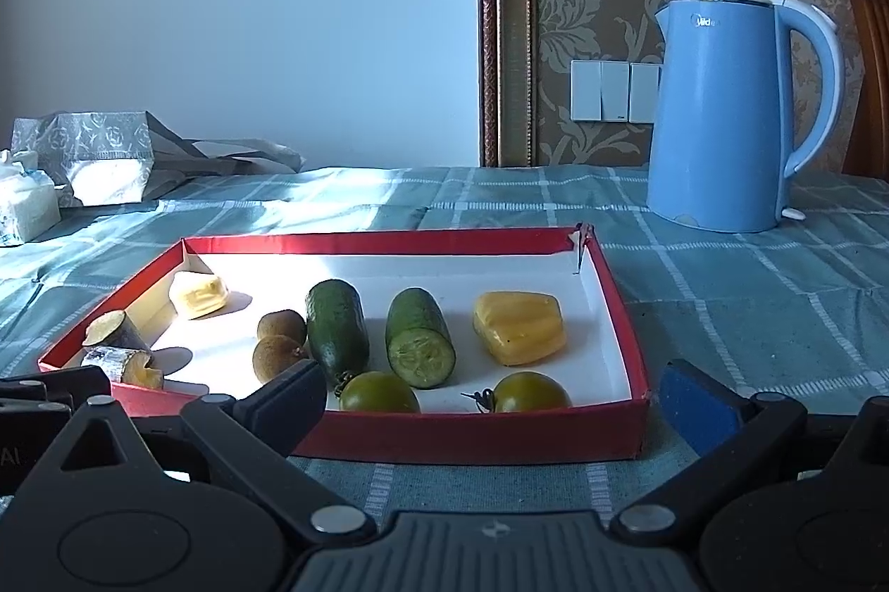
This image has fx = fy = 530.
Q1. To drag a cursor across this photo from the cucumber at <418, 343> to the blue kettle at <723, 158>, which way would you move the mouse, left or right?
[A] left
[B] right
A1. B

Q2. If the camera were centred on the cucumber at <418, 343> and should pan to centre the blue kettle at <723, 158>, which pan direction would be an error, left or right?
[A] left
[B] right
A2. A

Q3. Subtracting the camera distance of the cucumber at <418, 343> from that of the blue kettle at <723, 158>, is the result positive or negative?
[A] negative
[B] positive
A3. B

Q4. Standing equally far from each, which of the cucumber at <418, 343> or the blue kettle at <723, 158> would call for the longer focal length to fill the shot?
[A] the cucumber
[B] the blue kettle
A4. A

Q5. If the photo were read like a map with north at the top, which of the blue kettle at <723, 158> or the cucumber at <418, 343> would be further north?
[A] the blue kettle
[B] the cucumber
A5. A

